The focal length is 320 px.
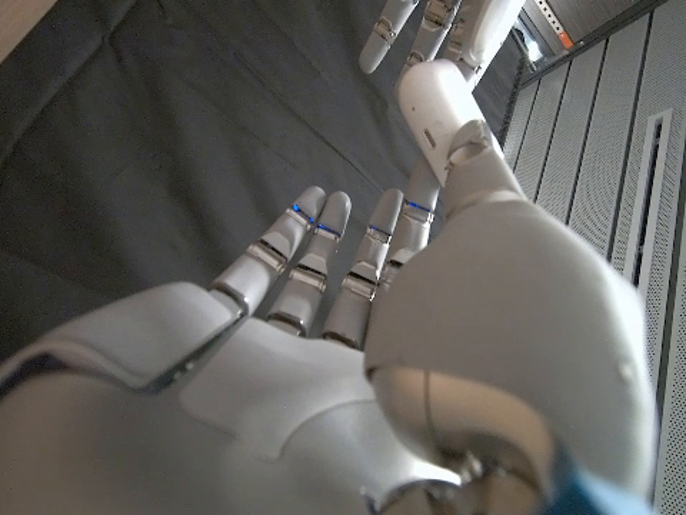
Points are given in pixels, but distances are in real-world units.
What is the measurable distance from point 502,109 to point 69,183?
1.002 m

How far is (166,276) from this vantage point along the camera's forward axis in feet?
1.498

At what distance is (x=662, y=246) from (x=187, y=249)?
1.479 m

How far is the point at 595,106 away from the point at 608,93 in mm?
66

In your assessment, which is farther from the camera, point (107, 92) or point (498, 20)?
point (107, 92)

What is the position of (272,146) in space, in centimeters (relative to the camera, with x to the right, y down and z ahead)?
(-11.7, -17.2, 55.0)

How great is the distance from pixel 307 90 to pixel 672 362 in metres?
1.273

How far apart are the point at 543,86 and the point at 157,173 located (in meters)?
2.264

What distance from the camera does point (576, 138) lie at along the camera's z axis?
5.179 feet

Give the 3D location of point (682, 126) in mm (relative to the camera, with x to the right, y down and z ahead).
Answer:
(1305, -463, 1156)

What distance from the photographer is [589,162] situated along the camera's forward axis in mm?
1454

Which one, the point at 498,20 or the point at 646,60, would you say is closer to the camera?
the point at 498,20

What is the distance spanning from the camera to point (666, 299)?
0.990m

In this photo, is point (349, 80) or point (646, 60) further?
point (646, 60)

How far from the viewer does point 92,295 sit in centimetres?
41.6

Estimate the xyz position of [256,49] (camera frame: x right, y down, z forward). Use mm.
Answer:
(-143, -321, 555)

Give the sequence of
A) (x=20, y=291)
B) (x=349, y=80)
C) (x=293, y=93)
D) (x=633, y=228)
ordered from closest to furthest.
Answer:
1. (x=20, y=291)
2. (x=293, y=93)
3. (x=349, y=80)
4. (x=633, y=228)

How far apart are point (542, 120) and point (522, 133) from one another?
0.127 metres

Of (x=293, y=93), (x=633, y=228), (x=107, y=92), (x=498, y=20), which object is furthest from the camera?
(x=633, y=228)

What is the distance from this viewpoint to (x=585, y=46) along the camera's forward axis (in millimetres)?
1719

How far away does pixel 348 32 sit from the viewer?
2.163 feet

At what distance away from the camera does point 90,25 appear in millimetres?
440

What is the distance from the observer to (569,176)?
1528mm
